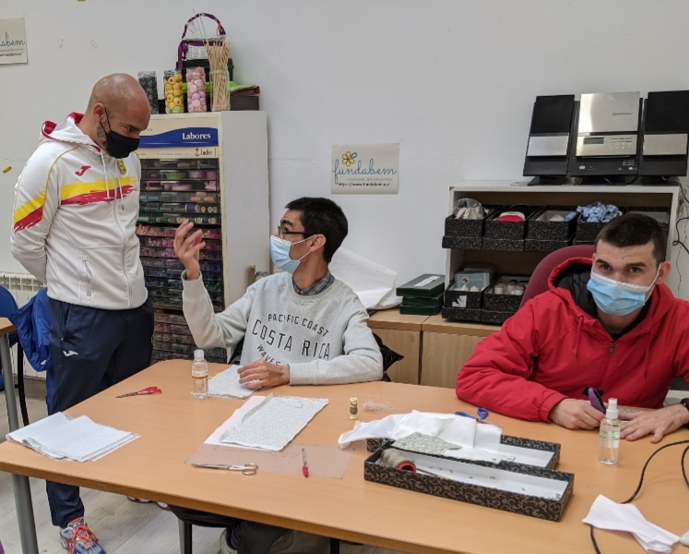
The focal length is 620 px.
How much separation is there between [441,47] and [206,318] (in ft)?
6.18

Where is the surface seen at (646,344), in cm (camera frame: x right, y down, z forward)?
(88, 20, 179)

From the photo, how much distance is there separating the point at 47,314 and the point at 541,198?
2298 mm

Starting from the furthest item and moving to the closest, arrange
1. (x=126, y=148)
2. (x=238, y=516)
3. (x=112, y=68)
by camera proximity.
(x=112, y=68), (x=126, y=148), (x=238, y=516)

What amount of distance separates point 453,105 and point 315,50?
81cm

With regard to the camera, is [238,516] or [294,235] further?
[294,235]

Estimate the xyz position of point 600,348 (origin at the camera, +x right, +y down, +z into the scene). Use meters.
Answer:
(0.76, 0.21, 1.82)

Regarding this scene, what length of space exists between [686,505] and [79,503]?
2086 mm

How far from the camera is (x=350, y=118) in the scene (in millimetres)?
3324

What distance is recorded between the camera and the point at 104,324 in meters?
2.33

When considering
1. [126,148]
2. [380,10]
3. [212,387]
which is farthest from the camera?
[380,10]

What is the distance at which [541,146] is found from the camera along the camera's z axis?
2744 mm

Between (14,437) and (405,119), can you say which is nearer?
(14,437)

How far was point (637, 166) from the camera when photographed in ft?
8.50

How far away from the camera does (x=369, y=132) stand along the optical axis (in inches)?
130

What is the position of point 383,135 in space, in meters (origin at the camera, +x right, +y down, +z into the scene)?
(0.21, -0.75, 3.28)

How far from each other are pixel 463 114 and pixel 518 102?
272mm

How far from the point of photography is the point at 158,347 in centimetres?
344

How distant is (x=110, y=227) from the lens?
7.63 ft

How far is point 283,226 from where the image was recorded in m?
2.24

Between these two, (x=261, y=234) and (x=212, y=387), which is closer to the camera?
(x=212, y=387)

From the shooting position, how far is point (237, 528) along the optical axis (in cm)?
172

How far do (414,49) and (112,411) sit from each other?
7.57 ft
